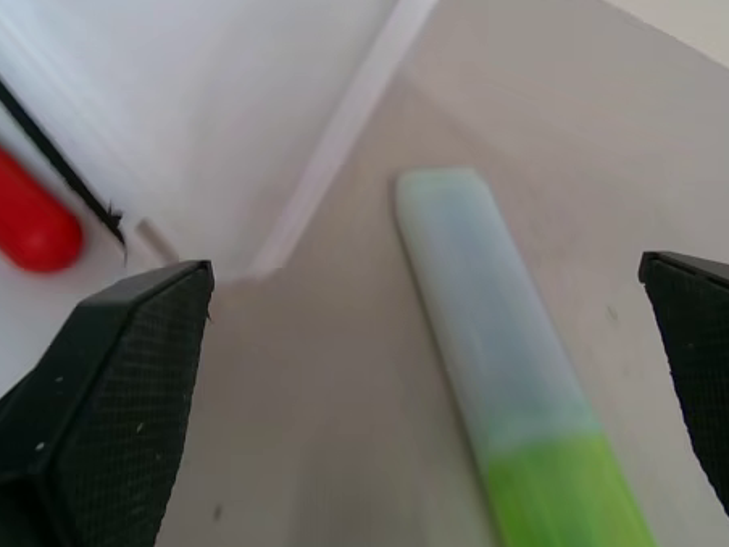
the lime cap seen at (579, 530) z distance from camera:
12.0 centimetres.
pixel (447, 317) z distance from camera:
14.6 centimetres.
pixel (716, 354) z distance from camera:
8.0 centimetres.
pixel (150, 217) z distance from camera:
14.1 centimetres.
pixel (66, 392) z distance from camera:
6.4 centimetres.
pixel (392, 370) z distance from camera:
14.5 centimetres.
